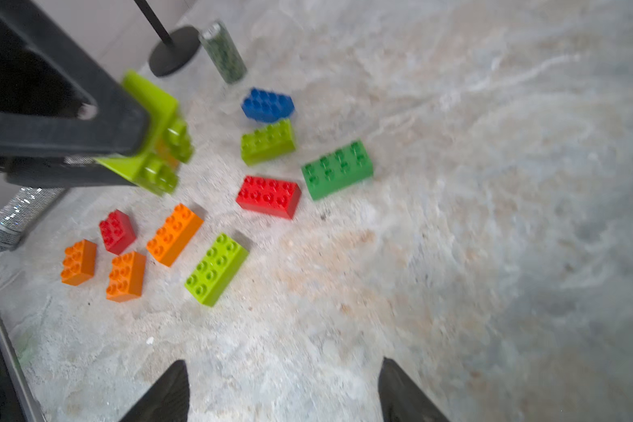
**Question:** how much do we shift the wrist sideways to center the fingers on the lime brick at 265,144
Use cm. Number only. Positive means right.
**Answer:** -2.1

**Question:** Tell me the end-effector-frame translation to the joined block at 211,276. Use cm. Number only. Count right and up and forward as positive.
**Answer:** [-7.1, -8.5, 15.4]

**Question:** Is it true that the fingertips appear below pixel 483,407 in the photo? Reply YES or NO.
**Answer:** NO

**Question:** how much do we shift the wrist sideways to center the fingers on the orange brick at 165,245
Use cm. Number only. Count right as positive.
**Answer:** -13.6

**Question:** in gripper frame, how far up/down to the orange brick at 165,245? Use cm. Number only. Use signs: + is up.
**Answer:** -8.5

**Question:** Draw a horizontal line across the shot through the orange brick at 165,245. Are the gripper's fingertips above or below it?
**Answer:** below

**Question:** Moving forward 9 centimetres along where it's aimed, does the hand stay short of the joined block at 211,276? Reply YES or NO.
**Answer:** YES

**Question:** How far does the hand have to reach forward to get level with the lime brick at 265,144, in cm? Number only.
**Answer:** 26.7

